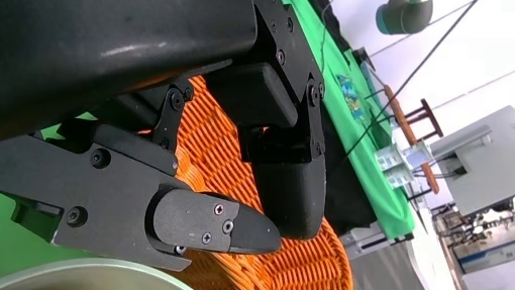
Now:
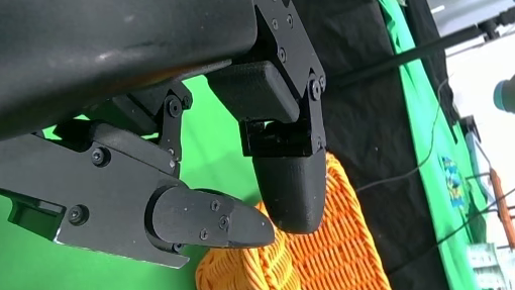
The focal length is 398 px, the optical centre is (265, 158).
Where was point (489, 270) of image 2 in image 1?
[396, 169]
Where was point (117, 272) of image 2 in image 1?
out of view
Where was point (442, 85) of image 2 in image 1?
[325, 10]
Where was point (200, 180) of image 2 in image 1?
hidden
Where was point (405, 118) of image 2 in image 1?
hidden
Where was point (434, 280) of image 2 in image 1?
[351, 190]
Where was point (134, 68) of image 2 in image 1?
on the gripper
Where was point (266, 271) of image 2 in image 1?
hidden
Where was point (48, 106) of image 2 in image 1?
on the gripper
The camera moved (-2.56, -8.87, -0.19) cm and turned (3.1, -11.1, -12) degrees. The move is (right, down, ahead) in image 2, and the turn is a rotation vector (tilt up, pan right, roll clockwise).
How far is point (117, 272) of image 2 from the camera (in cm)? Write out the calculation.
Match in image 1: out of view, so can't triangulate
Depth by eye ≈ 24.9 cm
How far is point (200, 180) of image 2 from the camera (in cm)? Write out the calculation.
Match in image 1: hidden, so can't triangulate
Depth by eye ≈ 33.7 cm
